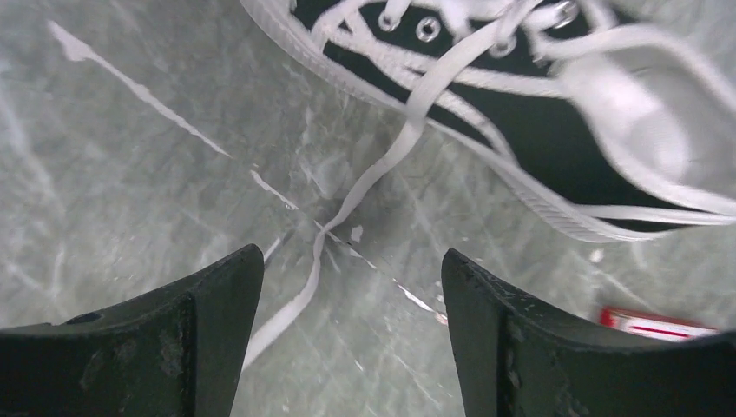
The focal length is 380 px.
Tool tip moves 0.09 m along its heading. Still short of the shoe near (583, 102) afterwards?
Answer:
no
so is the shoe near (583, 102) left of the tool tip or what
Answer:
no
